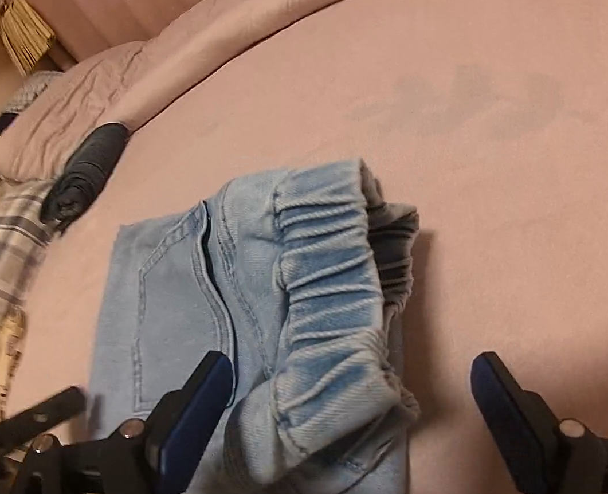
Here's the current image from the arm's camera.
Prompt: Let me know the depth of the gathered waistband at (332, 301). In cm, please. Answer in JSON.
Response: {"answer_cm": 10.8}

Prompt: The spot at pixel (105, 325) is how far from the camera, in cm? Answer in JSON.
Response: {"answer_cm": 23.4}

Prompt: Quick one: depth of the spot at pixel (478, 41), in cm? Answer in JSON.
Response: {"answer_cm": 22.6}

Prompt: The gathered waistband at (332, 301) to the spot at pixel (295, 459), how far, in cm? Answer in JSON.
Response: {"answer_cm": 5.1}

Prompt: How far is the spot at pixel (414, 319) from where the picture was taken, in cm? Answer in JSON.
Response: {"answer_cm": 13.6}

